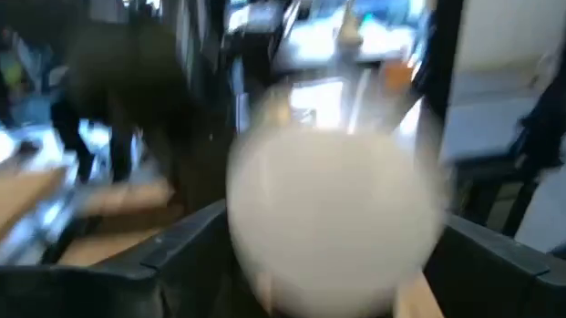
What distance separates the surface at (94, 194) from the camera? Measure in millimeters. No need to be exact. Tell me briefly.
Approximately 720 mm.
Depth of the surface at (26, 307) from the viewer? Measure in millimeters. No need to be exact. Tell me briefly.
Estimated at 37 mm.
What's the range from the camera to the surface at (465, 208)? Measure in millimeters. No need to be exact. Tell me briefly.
I'd say 596 mm.
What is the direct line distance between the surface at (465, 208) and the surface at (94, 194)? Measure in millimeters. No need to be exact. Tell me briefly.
Straight line: 844 mm.
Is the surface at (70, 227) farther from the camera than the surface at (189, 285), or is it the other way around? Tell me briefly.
The surface at (70, 227), it's more distant.
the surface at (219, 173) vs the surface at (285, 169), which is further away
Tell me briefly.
It's the surface at (219, 173).
